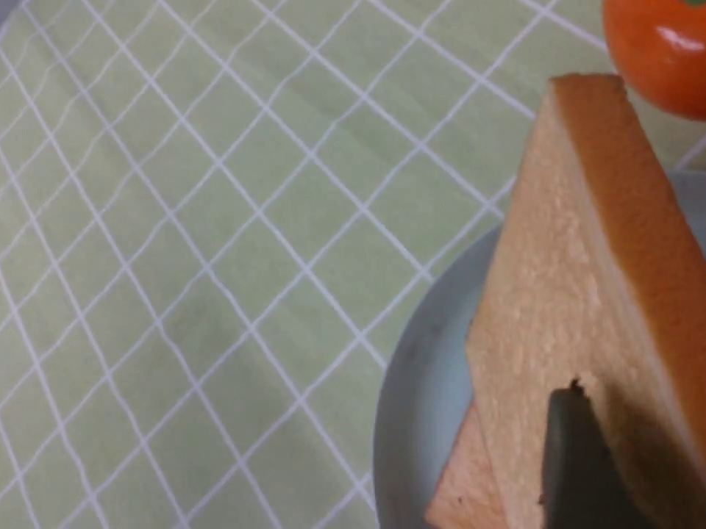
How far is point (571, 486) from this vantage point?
0.082 meters

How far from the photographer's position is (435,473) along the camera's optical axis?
253mm

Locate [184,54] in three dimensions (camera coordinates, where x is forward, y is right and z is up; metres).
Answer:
(0.428, -0.104, 0.131)

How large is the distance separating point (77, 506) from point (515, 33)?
319 mm

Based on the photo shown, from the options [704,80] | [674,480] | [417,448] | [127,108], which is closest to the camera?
[674,480]

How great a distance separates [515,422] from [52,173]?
39.2cm

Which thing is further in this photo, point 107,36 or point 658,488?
point 107,36

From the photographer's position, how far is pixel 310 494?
0.931ft

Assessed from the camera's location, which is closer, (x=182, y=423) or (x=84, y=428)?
(x=182, y=423)

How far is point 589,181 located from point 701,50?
0.131 m

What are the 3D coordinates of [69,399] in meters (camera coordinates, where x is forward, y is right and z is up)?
(0.383, -0.157, -0.075)

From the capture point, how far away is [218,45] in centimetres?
41.2

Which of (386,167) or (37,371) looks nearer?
(386,167)

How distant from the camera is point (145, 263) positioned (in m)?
0.385

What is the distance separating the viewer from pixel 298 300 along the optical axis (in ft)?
1.048

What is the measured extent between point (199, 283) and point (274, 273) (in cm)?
4.9

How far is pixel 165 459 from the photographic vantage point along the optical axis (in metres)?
0.332

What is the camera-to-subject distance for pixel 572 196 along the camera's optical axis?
0.365 ft

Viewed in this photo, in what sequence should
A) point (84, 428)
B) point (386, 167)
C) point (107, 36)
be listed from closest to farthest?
point (386, 167), point (84, 428), point (107, 36)

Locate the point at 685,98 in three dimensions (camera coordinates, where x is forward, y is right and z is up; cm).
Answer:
(21.6, 11.0, 5.5)

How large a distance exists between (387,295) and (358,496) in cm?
8.5

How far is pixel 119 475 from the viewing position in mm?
345

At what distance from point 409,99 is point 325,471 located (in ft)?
0.577
